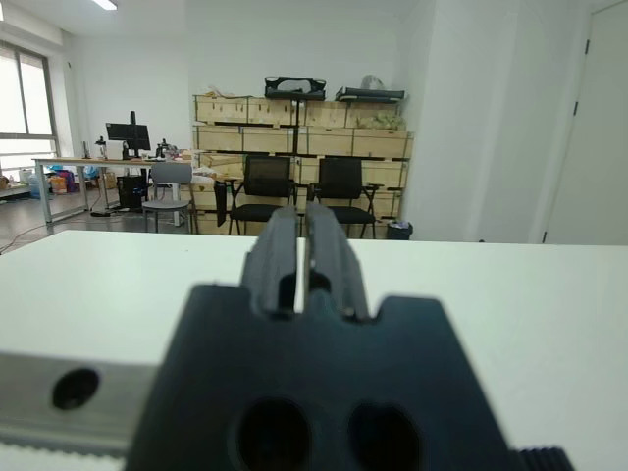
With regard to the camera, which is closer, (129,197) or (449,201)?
(449,201)

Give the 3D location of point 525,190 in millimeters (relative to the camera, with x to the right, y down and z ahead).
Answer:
(1896, -391, 2409)

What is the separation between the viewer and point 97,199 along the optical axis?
386.9 cm

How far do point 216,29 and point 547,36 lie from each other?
288.8 centimetres

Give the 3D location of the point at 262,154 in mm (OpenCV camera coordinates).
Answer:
(-356, -800, 2789)

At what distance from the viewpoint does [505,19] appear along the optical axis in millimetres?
2148

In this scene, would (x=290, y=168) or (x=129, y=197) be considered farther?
(x=129, y=197)

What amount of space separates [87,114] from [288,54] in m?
3.039

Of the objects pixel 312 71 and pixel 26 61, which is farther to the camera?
pixel 26 61

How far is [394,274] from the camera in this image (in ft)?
1.659

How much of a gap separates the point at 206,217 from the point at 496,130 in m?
2.667

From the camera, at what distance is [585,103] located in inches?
80.86

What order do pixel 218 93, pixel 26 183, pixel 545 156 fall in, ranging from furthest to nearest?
pixel 26 183 → pixel 218 93 → pixel 545 156

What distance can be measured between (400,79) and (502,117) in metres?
0.999

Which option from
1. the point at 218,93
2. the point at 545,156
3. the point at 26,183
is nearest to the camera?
the point at 545,156

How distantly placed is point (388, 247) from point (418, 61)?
2465 mm

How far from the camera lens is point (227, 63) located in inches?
117.12

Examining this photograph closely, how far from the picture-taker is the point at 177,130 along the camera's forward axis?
3.943 metres

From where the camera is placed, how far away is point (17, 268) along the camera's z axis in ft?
1.607

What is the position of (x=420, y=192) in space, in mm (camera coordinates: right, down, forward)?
(1072, -395, 2561)

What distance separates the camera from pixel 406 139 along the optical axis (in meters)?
2.698

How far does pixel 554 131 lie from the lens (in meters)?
2.270

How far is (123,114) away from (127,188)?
1.289 meters
